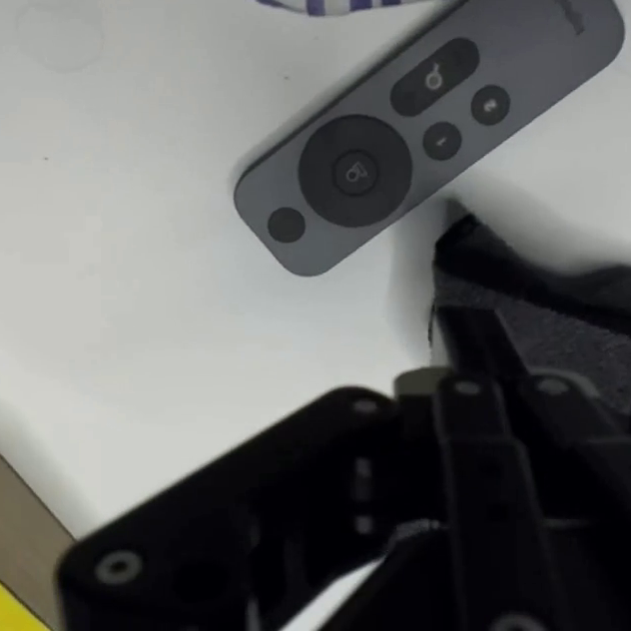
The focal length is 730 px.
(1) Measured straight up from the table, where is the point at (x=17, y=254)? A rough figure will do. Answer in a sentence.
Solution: Relative to the table, the height of the point at (x=17, y=254) is 0mm.
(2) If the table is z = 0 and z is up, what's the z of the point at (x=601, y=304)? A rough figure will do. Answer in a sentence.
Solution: Relative to the table, the height of the point at (x=601, y=304) is 20mm.
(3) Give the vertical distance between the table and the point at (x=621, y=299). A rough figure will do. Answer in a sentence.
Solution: Measured up from the table, the point at (x=621, y=299) is at 17mm.
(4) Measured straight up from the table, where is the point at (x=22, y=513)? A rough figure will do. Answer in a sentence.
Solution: Relative to the table, the height of the point at (x=22, y=513) is 17mm.
